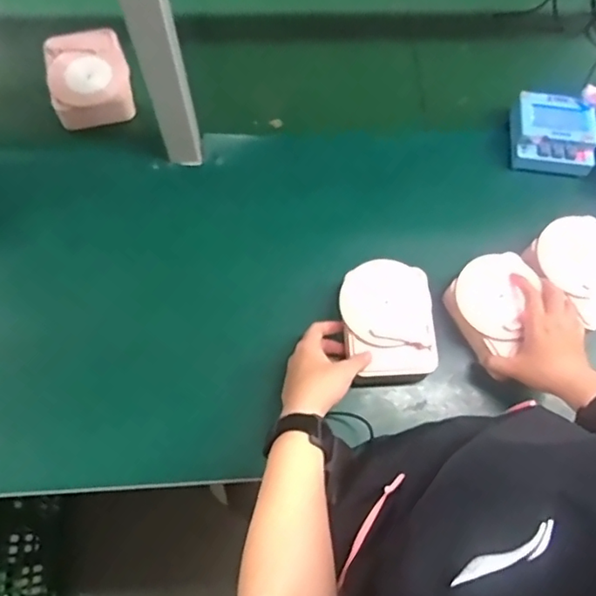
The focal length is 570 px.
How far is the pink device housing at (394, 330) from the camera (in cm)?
64.7
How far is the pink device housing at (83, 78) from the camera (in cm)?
75.4
